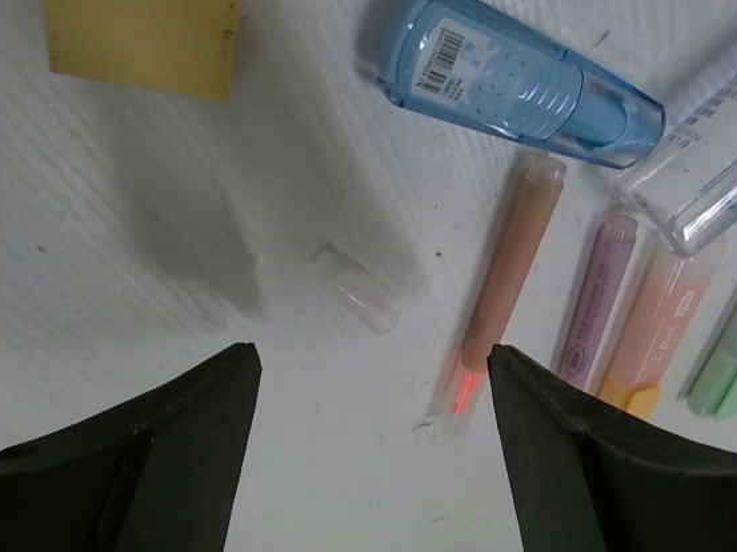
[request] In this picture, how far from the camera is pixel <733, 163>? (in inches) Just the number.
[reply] 5.3
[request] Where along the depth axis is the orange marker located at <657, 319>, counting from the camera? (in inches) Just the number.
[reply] 7.6
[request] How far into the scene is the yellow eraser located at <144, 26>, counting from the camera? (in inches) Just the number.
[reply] 3.8
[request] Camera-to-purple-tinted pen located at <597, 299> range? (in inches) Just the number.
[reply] 7.1
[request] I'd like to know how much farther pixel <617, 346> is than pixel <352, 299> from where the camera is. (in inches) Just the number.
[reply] 1.8
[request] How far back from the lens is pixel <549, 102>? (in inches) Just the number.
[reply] 4.8
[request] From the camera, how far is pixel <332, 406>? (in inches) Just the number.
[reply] 7.6
